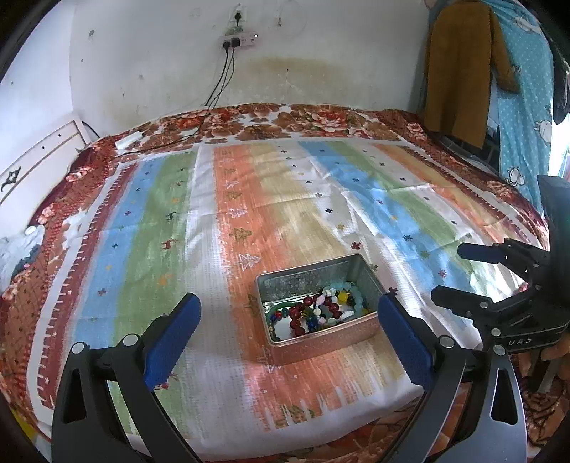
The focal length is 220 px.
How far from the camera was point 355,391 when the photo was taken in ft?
0.633

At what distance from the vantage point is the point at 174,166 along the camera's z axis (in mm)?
607

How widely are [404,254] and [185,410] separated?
1.375 ft

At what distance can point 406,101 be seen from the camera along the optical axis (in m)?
1.096

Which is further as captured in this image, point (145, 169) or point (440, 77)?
point (440, 77)

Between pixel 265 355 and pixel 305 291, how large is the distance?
0.103 meters

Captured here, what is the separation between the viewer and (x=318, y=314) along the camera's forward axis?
10.21 inches

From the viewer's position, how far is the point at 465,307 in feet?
0.363

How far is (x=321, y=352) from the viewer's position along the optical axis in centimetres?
22.7

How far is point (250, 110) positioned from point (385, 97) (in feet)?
2.743

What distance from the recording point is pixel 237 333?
0.252 metres

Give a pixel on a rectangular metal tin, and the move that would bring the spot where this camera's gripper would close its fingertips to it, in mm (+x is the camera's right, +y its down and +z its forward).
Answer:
(322, 343), offset (36, 79, 78)

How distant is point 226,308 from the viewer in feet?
0.911

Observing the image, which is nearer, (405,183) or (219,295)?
(219,295)

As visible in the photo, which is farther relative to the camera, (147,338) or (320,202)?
(320,202)

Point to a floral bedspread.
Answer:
(303, 119)

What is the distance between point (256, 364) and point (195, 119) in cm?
105.9

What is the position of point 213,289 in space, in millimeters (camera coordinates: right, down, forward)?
(-109, 78, 300)

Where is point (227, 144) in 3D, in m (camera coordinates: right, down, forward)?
(-0.229, -0.337, 0.741)
